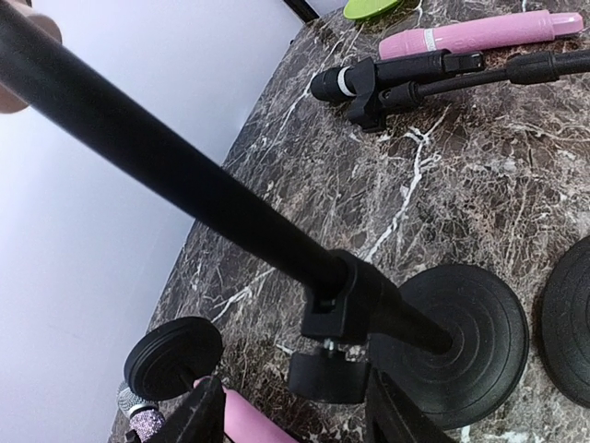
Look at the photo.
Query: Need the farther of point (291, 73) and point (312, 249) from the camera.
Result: Point (291, 73).
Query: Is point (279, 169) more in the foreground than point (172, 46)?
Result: Yes.
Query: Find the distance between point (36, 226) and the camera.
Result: 38.0 cm.
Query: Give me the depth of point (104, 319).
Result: 45.9 cm.
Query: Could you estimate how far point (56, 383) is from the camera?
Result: 39.7 cm.
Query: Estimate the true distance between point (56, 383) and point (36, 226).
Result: 27.3 cm.
